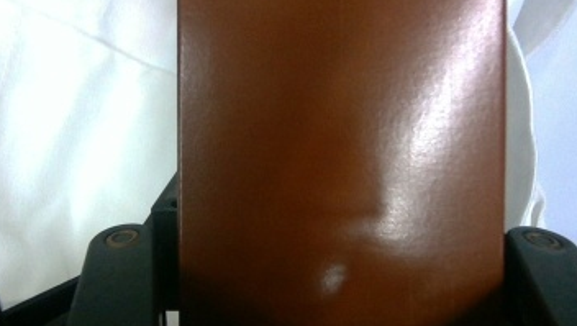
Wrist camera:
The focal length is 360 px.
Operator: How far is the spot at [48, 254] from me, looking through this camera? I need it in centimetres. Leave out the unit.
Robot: 20.8
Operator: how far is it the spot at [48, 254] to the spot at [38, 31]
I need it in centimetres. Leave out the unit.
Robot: 12.8
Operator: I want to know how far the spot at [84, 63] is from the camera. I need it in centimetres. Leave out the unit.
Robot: 20.0
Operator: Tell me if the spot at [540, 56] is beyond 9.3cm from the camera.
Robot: Yes.
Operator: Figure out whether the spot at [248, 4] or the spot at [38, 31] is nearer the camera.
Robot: spot at [248, 4]
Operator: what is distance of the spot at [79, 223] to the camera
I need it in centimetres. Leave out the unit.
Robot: 22.0
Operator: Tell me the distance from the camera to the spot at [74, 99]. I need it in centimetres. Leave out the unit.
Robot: 20.1
